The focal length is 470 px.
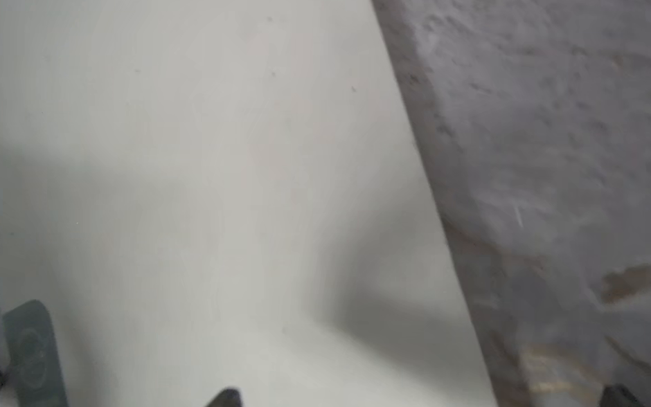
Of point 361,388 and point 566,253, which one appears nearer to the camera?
point 566,253

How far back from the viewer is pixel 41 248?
7.71 inches

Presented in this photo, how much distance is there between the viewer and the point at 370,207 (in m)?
0.119

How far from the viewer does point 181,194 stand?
0.153 meters

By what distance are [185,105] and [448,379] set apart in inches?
4.05

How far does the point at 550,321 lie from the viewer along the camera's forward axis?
0.317 ft

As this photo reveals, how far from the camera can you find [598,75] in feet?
0.283

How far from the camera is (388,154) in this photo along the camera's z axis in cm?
11.5

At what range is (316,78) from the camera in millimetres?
124

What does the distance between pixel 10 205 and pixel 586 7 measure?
8.25 inches

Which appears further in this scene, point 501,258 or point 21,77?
point 21,77

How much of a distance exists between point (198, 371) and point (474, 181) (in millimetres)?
101

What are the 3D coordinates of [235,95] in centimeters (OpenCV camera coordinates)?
(-2.4, -2.9, 13.8)

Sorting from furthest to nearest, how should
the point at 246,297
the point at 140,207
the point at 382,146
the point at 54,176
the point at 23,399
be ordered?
the point at 23,399 → the point at 54,176 → the point at 140,207 → the point at 246,297 → the point at 382,146

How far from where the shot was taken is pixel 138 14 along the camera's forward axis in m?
0.156

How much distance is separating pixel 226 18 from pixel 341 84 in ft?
0.136

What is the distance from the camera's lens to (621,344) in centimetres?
8.9

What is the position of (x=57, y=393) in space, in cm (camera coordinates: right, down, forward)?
(-9.1, 6.1, 19.7)

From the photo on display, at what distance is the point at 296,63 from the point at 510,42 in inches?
2.26

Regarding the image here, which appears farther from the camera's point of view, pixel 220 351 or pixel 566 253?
pixel 220 351

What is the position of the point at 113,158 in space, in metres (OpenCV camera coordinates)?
(-0.066, -0.015, 0.168)

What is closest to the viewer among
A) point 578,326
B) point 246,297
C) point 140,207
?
point 578,326

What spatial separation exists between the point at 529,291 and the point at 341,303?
1.94 inches
